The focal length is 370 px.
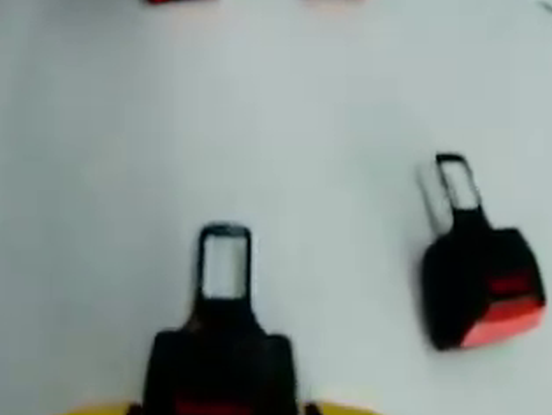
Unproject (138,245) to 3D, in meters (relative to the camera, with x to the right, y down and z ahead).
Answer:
(-0.059, 0.016, 0.151)

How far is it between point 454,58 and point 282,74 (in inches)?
5.33

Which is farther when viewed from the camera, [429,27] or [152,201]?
[429,27]

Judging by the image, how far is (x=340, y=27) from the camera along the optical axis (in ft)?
0.757

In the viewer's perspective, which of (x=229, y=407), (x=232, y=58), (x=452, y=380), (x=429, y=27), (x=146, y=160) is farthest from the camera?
(x=429, y=27)

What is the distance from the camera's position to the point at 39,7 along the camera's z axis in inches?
9.18

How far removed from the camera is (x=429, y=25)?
9.80 inches

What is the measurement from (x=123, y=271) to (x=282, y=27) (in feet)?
0.591

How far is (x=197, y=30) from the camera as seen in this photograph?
21.7 cm

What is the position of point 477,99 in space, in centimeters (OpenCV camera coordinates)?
(13.8, -7.4, 21.6)

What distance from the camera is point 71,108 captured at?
0.182 m

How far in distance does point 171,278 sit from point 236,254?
2.9cm

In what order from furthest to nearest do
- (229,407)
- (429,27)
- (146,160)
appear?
(429,27) > (146,160) > (229,407)

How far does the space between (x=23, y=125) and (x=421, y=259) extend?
0.731ft

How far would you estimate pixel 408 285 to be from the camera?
155mm

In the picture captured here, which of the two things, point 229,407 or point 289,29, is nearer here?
point 229,407

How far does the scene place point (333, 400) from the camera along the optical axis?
0.431ft

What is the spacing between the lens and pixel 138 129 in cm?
17.8

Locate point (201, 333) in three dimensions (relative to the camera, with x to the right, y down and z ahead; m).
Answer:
(-0.024, 0.042, 0.118)

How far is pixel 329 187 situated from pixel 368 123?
0.157ft

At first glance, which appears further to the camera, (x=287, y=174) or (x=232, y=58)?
(x=232, y=58)

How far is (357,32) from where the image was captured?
230 millimetres
